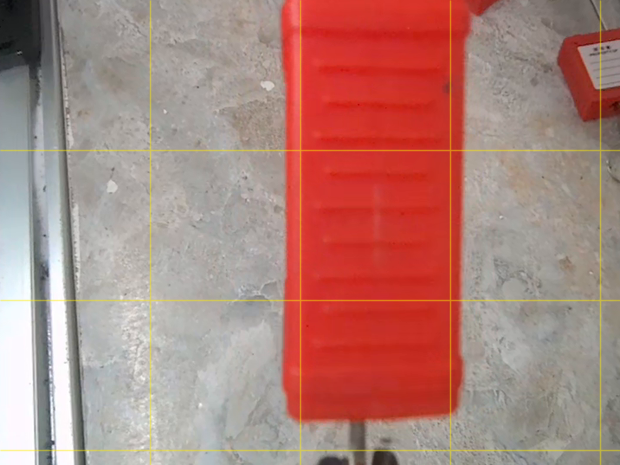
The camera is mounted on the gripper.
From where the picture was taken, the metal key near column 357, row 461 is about 0.092 m away.
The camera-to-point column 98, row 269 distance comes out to 0.338 m.
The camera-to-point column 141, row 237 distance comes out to 0.342 m.
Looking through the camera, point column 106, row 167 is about 0.362 m away.
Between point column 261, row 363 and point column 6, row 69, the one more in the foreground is point column 261, row 363.
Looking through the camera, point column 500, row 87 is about 0.348 m away.
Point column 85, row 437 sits 0.307 m from the camera.
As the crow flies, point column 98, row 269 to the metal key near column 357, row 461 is 0.277 m.
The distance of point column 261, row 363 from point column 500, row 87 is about 0.206 m.
